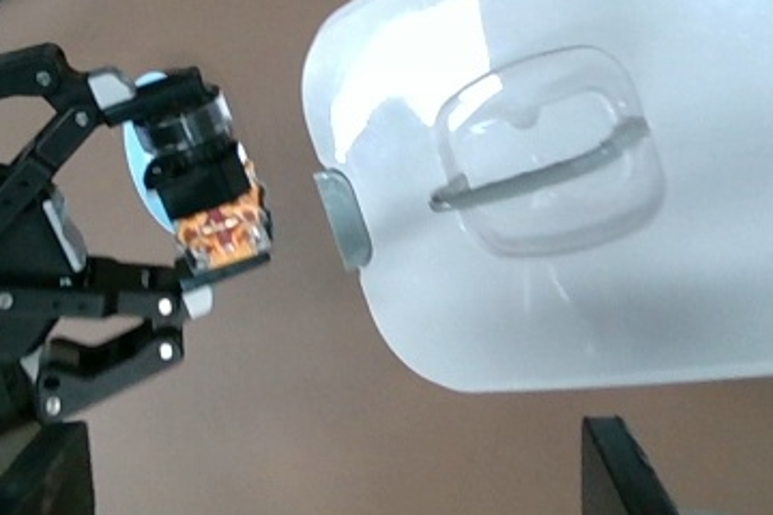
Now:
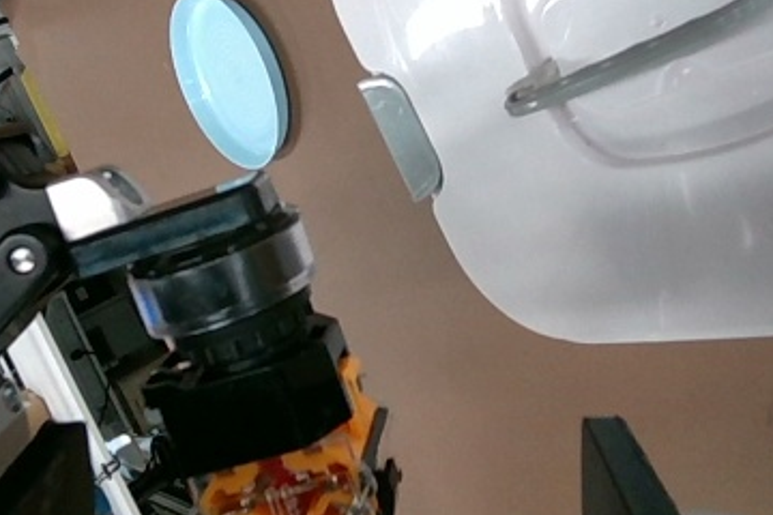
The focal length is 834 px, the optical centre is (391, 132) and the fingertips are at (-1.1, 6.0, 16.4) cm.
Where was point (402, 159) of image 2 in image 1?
[340, 236]
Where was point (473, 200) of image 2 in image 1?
[393, 273]
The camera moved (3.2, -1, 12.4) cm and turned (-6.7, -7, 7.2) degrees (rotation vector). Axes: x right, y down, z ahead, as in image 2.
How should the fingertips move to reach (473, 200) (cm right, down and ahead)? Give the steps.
Same point in image 1: (393, 273)
Lens distortion: small
Corrected for the turn = (393, 273) rotated by (6.7, 7, -7.2) degrees = (506, 167)
Disparity in x = 506 - 473 = 33 px
Pixels from centre = 506 - 391 = 115 px
Depth = (focal length * move right - pixels from centre * move ahead) / disparity = (834 * 3.2 - 115 * 12.4) / 33 = (2668.8 - 1426) / 33 = 1242.8 / 33 = 37.7 cm
Right of the camera = (x - centre x) * depth / focal length = (473 - 391) * 37.7 / 834 = 3.7 cm
Down from the camera = (y - centre y) * depth / focal length = (200 - 132) * 37.7 / 834 = 3.1 cm
From the fingertips = (right, down, depth) - fingertips = (3.7, 3.1, 37.7) - (-1.1, 6.0, 16.4) = (4.8, -2.9, 21.3) cm
Is that point where the fingertips would close? no
